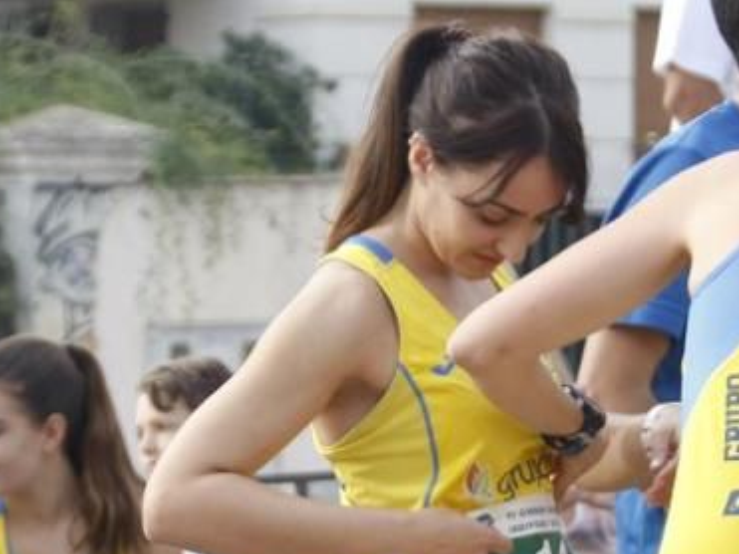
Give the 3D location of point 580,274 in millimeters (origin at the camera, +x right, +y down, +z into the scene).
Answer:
(258, -4, 5760)

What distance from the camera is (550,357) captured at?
6.68 metres

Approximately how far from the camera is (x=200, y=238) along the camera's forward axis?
24826 millimetres

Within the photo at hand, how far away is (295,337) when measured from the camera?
6407 mm

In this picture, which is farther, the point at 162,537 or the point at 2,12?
the point at 2,12

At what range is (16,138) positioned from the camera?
25.1 m

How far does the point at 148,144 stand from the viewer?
2443 cm

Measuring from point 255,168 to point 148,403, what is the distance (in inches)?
725

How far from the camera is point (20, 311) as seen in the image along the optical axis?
25.0 meters

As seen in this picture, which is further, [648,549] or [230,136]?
[230,136]

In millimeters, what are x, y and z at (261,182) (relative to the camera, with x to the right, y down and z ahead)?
(-582, -512, 25597)

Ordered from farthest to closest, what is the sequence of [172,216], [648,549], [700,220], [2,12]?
[2,12]
[172,216]
[648,549]
[700,220]

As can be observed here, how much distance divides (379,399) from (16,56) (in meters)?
24.6

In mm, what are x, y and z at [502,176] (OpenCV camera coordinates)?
(184, -139, 6518)

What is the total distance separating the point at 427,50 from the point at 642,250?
3.59 ft

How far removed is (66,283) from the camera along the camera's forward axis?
81.5ft

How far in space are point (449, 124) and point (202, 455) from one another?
1.89 ft

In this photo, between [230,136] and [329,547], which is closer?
[329,547]

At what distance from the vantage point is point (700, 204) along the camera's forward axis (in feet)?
18.7

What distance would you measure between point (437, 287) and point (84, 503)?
2654mm

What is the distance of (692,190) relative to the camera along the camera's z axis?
5.76m

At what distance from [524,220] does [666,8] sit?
3.75 meters

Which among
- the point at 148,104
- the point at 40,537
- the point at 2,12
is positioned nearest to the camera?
the point at 40,537
